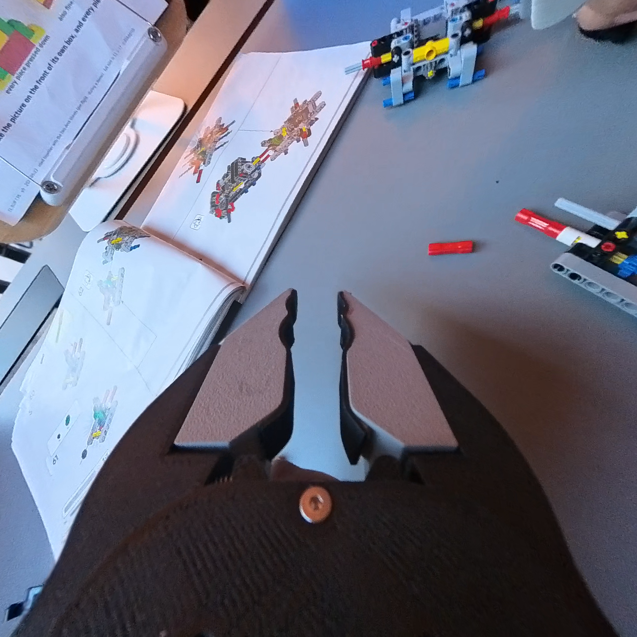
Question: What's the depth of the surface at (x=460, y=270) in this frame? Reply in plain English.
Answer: Roughly 0.163 metres from the viewpoint.

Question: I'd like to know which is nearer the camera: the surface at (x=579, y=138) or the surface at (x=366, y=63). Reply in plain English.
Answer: The surface at (x=579, y=138) is closest.

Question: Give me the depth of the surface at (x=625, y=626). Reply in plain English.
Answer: Roughly 0.102 metres.

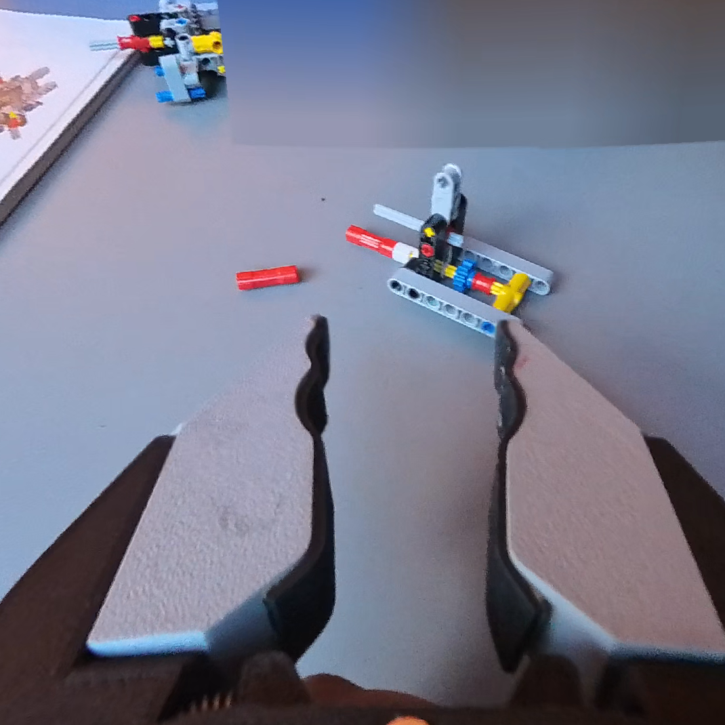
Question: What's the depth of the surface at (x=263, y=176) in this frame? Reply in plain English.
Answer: Roughly 0.270 metres from the viewpoint.

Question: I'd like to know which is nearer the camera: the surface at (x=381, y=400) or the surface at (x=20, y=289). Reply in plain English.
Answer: The surface at (x=381, y=400) is closest.

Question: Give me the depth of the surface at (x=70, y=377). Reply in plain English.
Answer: Roughly 0.214 metres.

